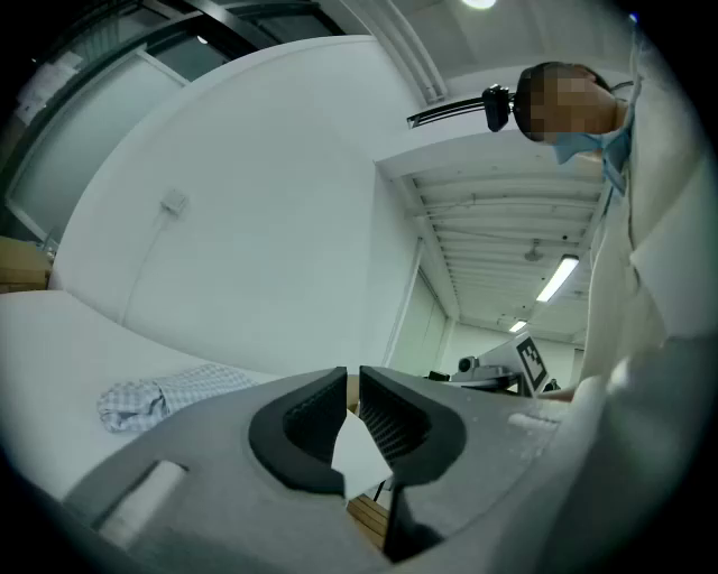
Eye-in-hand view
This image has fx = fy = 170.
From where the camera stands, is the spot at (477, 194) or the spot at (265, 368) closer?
The spot at (265, 368)
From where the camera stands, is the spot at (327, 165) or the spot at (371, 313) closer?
The spot at (327, 165)
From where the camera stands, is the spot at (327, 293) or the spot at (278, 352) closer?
The spot at (278, 352)
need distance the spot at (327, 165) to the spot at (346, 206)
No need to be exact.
~0.30 meters
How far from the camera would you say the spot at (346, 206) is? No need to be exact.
~1.10 meters
